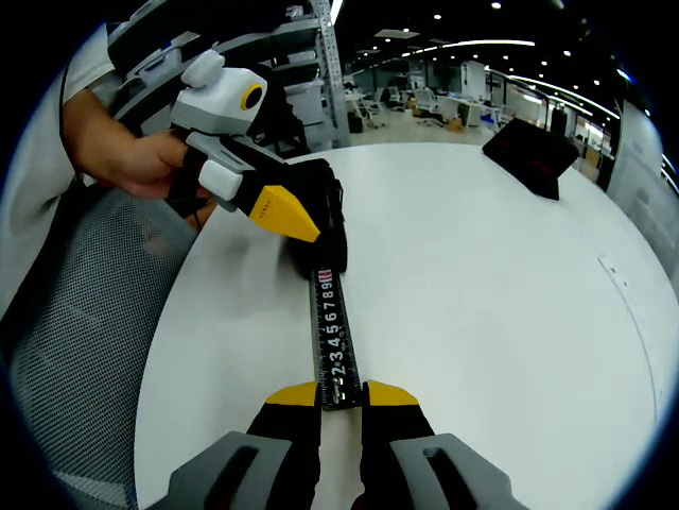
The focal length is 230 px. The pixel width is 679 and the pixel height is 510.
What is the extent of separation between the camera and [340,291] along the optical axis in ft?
0.55

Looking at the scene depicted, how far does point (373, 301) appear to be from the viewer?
17.7 cm

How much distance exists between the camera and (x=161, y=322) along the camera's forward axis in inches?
7.30

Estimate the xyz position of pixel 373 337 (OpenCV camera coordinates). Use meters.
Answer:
(0.022, 0.048, 0.156)

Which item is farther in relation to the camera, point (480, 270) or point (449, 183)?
point (449, 183)

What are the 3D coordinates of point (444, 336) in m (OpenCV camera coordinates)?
(0.074, 0.048, 0.147)

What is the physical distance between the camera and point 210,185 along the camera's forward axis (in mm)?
125

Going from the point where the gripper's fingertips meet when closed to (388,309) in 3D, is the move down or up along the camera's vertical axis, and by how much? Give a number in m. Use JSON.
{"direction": "up", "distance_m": 0.031}

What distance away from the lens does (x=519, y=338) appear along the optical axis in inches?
5.15

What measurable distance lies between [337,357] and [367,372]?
0.098 ft

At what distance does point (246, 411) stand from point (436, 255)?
207mm

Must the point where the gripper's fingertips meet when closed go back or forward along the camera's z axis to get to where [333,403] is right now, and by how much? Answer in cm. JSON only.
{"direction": "back", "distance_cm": 2.0}

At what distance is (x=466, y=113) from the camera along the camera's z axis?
2800 millimetres

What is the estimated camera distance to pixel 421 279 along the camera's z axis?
0.604 feet

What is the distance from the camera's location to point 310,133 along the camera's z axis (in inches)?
37.79

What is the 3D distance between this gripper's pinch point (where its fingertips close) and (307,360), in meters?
0.04

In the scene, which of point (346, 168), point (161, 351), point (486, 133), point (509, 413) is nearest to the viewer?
point (509, 413)

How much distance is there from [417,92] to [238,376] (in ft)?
17.01

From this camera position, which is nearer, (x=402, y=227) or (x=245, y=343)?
(x=245, y=343)

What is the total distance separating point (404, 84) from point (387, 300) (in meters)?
6.05

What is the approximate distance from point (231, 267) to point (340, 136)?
0.88 metres

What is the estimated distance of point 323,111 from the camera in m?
0.96

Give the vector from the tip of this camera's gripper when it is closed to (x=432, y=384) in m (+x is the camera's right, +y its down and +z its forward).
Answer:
(0.055, 0.012, 0.000)

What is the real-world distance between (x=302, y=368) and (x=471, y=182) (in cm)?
34.6

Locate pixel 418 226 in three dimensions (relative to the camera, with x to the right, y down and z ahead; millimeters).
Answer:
(83, -48, 233)

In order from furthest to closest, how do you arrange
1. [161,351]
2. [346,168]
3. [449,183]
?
[346,168], [449,183], [161,351]

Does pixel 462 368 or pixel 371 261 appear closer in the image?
pixel 462 368
